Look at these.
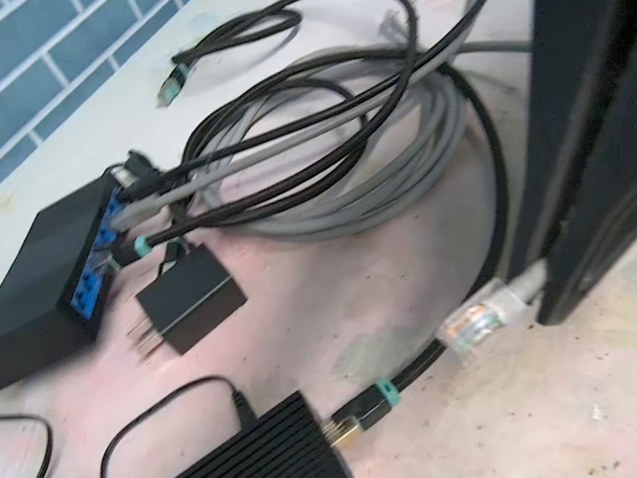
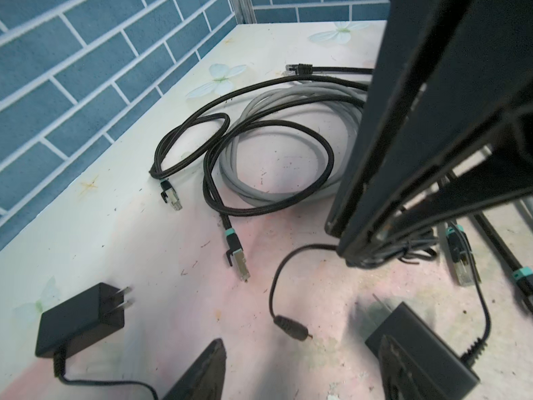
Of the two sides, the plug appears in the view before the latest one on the left.
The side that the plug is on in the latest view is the left.
